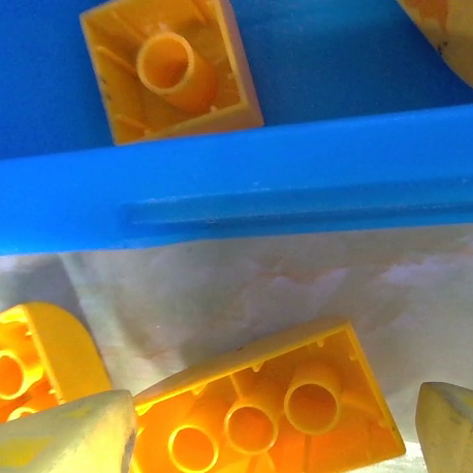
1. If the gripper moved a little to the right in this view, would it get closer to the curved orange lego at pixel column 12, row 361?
no
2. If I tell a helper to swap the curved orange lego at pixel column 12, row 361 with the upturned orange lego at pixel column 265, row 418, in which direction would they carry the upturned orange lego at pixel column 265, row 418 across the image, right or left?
left
